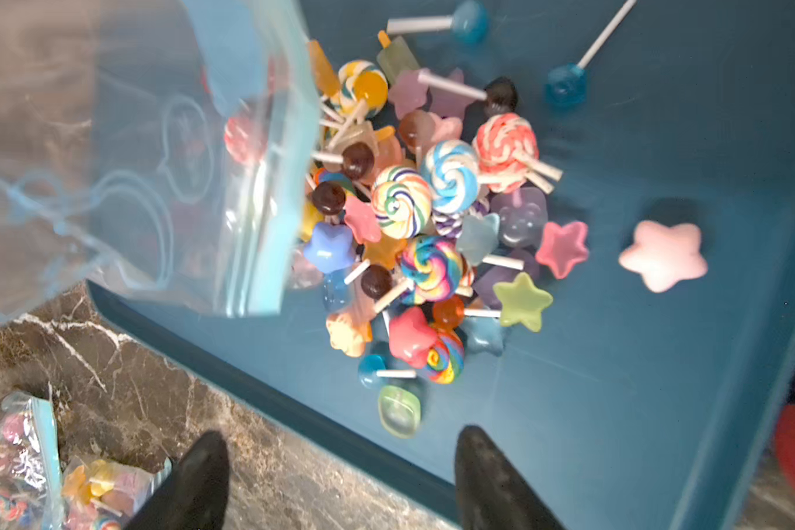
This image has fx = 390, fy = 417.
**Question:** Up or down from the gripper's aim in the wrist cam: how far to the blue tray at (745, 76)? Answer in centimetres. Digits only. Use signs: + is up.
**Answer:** +7.1

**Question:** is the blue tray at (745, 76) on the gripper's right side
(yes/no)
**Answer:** Yes.

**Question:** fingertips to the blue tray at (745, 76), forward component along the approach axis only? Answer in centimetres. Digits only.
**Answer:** 7.6

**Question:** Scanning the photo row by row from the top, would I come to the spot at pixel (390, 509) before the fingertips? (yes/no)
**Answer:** No.

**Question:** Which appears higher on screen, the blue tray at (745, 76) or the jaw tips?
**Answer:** The blue tray at (745, 76).

